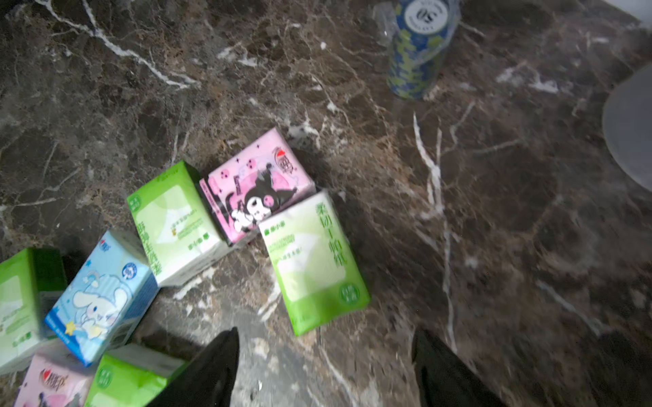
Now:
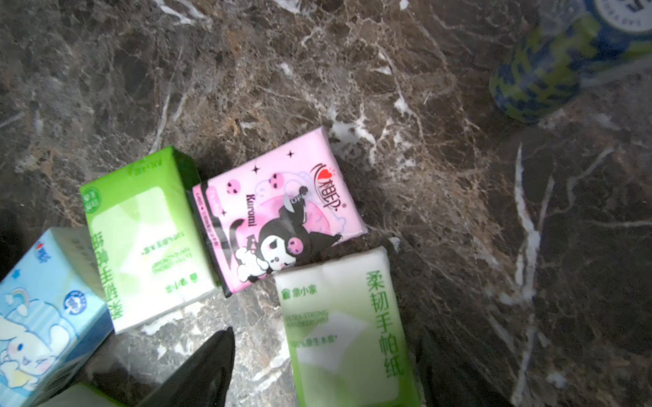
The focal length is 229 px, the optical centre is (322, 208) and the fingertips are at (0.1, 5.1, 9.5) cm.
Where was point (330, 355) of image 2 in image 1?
[299, 261]
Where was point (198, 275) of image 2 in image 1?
[208, 234]
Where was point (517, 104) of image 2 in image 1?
[402, 88]
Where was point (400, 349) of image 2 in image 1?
[343, 247]
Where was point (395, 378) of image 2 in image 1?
[342, 266]
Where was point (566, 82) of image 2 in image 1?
[414, 67]
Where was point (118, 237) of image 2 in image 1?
[154, 222]
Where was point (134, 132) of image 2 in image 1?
[156, 163]
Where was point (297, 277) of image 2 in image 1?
[272, 220]
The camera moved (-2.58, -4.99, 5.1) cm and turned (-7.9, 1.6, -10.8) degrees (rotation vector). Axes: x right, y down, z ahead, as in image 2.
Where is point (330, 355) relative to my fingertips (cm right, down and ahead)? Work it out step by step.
Same point in image 1: (299, 261)
Lens distortion: small
Corrected for the turn = (299, 261) rotated by (7.9, -1.6, 10.8) degrees = (287, 223)
Parallax in y = 223 − 355 = -132 px
Pixels from centre = 223 − 208 = 15 px
Depth = (focal length × move down − pixels from centre × move ahead) / parallax = (229 × (-4.99) − 15 × 5.1) / (-132) = (-1142.71 − 76.5) / (-132) = -1219.21 / (-132) = 9.2 cm
Right of the camera ≈ 0.3 cm
Down from the camera ≈ 5.5 cm
From the fingertips = (right, down, depth) − fingertips = (0.3, 5.5, 9.2) − (0.1, 5.1, 9.5) = (0.2, 0.4, -0.3) cm
Is that point where the fingertips would close? yes
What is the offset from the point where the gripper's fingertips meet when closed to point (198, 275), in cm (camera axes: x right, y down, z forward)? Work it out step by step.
Same point in image 1: (208, 234)
Lens distortion: small
Corrected for the turn = (208, 234) rotated by (7.9, -1.6, 10.8) degrees = (200, 180)
Parallax in y = 180 − 275 = -95 px
Pixels from centre = 180 − 208 = -28 px
Depth = (focal length × move down − pixels from centre × move ahead) / parallax = (229 × (-4.99) − (-28) × 5.1) / (-95) = (-1142.71 − (-142.8)) / (-95) = -999.91 / (-95) = 10.5 cm
Right of the camera ≈ -5.7 cm
Down from the camera ≈ 2.9 cm
From the fingertips = (right, down, depth) − fingertips = (-5.7, 2.9, 10.5) − (0.1, 5.1, 9.5) = (-5.8, -2.2, 1.0) cm
Is that point where the fingertips would close? no
